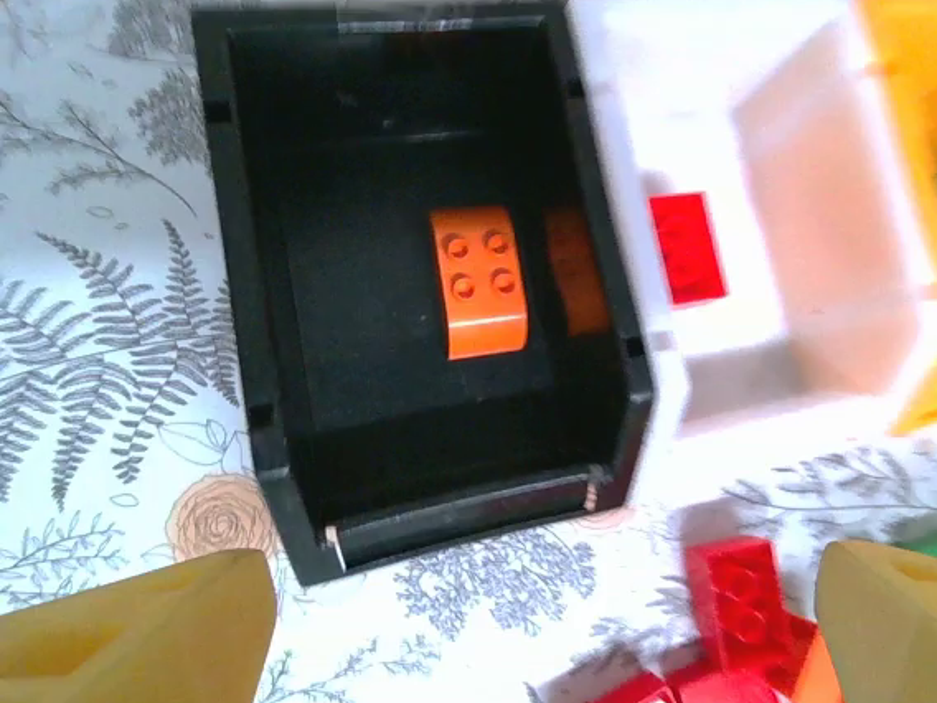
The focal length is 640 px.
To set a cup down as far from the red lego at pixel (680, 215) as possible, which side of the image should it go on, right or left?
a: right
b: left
b: left
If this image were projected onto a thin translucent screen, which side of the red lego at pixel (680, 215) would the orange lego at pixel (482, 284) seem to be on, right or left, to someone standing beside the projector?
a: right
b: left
b: left
